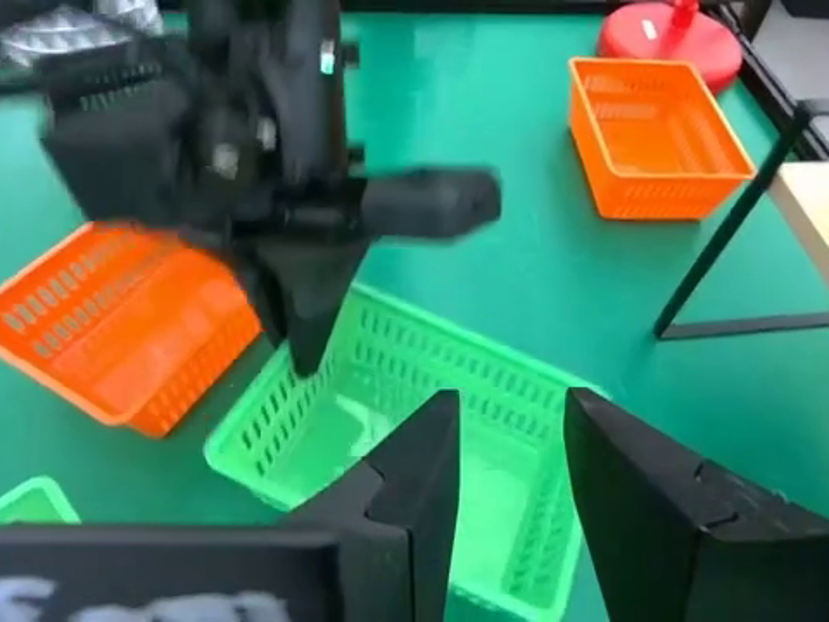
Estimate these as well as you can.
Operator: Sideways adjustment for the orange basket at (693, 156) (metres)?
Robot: 0.182 metres right
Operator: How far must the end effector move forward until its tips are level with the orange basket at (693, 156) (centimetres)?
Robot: 38.3 centimetres
